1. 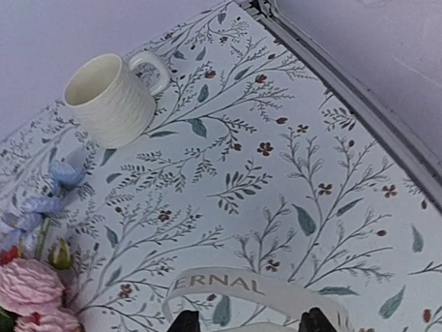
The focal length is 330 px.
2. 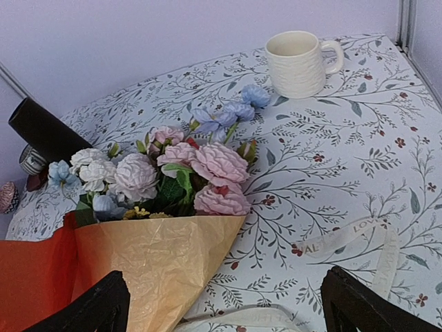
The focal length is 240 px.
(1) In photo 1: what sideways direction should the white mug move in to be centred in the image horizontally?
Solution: right
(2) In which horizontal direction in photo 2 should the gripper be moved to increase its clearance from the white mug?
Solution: left
